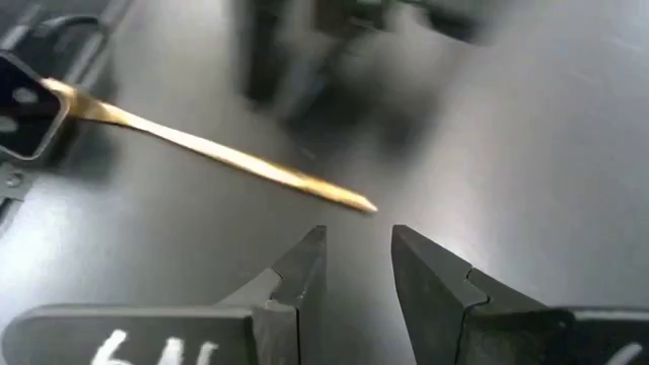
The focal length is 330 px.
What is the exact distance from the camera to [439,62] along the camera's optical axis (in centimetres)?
20.7

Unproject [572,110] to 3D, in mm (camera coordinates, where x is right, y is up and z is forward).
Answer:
(144, 43, 192)

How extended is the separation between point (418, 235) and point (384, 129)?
10.6 centimetres

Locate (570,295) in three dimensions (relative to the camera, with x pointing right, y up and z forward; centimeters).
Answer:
(11.6, -5.3, 15.5)

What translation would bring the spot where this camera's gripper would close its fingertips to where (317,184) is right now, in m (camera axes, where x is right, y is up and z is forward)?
(-0.015, 0.018, 0.069)

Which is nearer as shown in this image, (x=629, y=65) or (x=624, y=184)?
(x=624, y=184)

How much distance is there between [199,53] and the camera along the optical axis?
0.22m

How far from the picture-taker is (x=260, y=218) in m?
0.17

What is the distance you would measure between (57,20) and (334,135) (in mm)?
176

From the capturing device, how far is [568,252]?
0.16 meters

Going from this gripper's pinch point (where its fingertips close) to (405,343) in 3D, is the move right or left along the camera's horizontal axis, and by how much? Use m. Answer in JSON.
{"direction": "right", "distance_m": 0.025}

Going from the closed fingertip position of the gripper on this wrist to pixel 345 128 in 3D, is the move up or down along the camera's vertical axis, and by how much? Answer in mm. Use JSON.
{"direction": "up", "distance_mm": 51}

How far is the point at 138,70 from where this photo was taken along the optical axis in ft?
0.70

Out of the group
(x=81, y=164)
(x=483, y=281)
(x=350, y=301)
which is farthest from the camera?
(x=81, y=164)

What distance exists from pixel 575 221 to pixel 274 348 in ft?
0.61

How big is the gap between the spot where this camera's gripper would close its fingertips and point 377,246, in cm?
6.1

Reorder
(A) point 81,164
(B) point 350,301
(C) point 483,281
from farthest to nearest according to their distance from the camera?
(A) point 81,164 > (B) point 350,301 > (C) point 483,281

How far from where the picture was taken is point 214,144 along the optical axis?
0.624 feet

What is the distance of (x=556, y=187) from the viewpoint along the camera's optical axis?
6.88 inches

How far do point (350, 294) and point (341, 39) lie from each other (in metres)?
0.12

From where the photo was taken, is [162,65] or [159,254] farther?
[162,65]

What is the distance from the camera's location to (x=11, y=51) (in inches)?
6.32

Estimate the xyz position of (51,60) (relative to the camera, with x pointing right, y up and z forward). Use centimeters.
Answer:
(-15.3, 6.8, 18.0)

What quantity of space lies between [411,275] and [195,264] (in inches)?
4.74

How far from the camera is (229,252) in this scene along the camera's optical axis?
0.17 metres

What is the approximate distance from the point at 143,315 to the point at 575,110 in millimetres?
235
